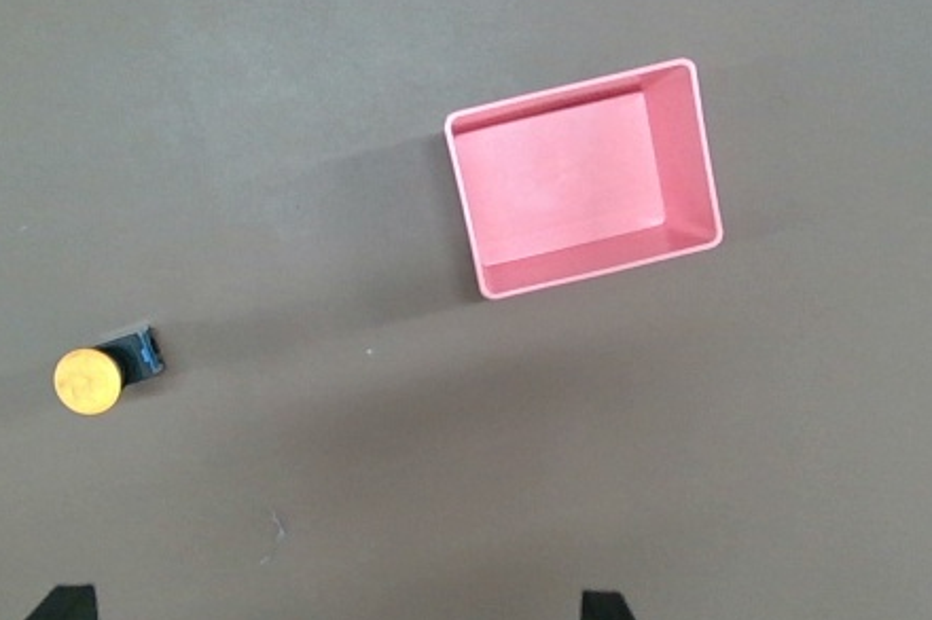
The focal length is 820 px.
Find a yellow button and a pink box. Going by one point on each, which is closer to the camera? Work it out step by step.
Yellow button: at (87, 379), depth ≈ 46.9 cm
Pink box: at (587, 183), depth ≈ 53.2 cm
Depths: 46.9 < 53.2
Closer to the camera: yellow button
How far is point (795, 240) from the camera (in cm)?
54.7
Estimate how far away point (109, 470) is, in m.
0.560
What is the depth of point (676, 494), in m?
0.577
